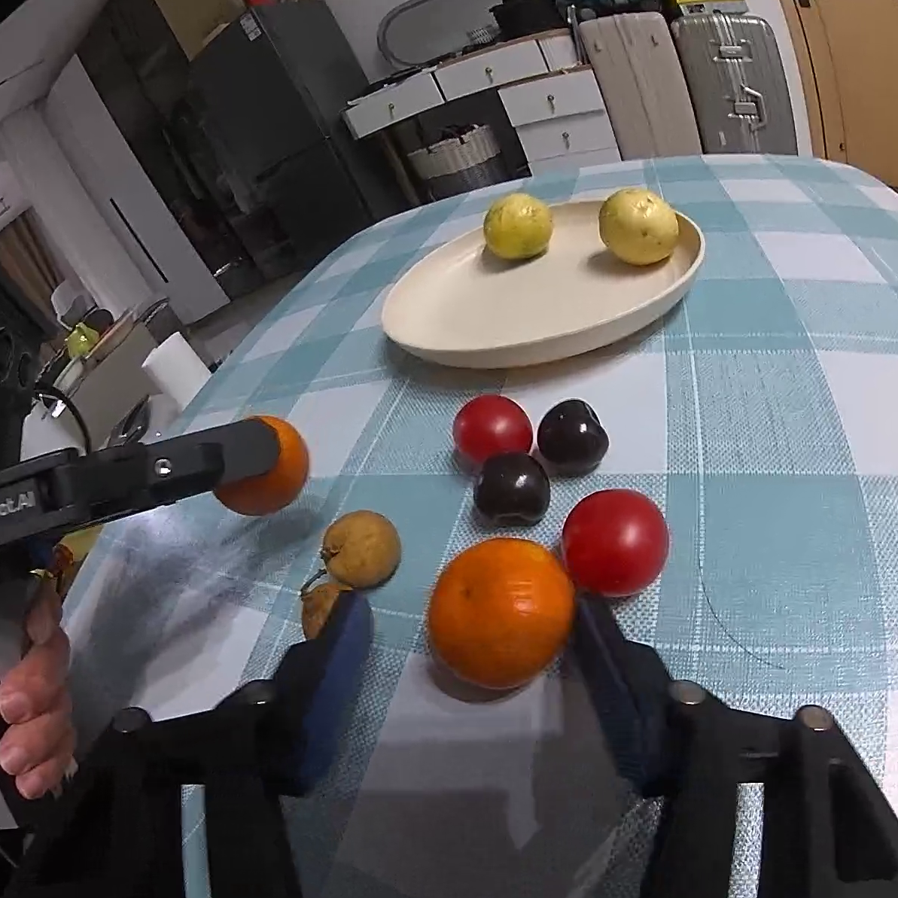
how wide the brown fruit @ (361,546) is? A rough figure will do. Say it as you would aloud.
three centimetres

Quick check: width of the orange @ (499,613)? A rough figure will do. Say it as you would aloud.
four centimetres

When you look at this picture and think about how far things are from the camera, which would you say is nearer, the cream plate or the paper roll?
the cream plate

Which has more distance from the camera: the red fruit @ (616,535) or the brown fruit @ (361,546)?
the brown fruit

